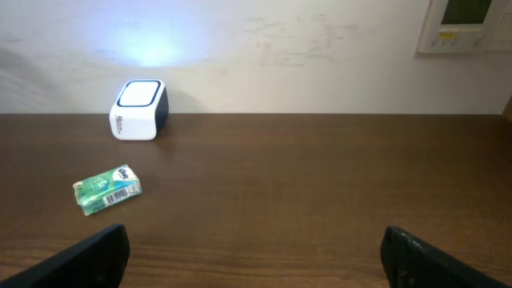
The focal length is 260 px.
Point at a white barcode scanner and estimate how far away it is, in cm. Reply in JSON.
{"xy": [139, 112], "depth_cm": 49.4}
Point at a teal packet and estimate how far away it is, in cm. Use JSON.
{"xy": [106, 189], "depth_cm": 34.3}
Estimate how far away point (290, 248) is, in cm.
29.1
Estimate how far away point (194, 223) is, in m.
0.33
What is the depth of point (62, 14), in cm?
54.1
